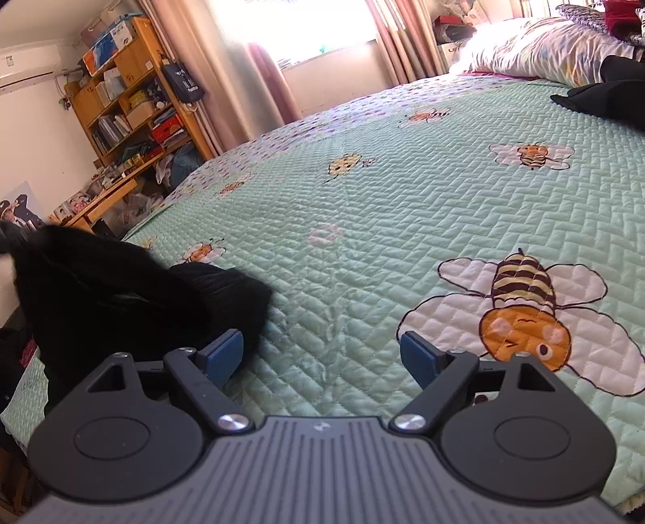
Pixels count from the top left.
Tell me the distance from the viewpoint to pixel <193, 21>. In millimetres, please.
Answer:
Its depth is about 1727 mm.
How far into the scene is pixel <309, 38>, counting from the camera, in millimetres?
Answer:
Depth: 2141 mm.
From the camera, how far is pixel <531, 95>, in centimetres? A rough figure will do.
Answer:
Roughly 58 cm from the viewpoint.
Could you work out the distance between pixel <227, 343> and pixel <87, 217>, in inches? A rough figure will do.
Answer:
About 75 in.
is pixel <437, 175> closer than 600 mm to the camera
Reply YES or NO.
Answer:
YES.
